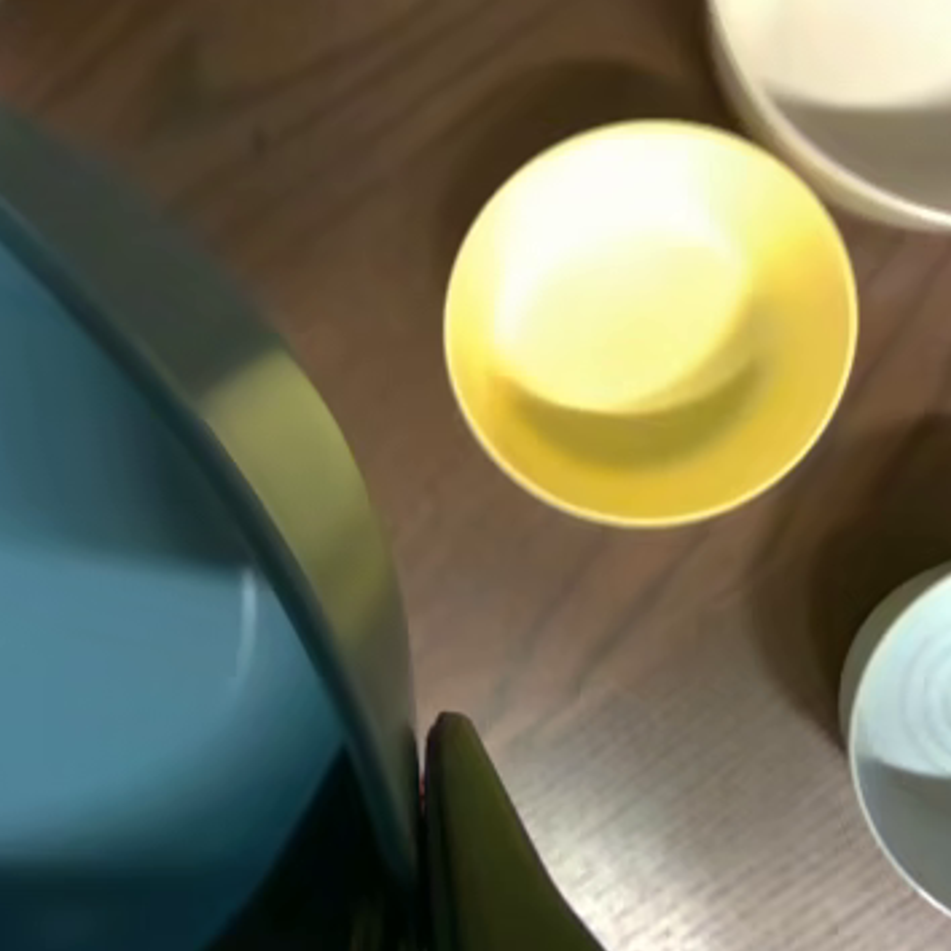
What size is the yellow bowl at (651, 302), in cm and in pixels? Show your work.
Real size ≈ 12.0 cm
Edges: (447, 323), (855, 323)
Apparent size = 855 − 447 = 408 px
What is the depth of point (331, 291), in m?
0.321
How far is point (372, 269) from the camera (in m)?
0.318
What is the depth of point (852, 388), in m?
0.293
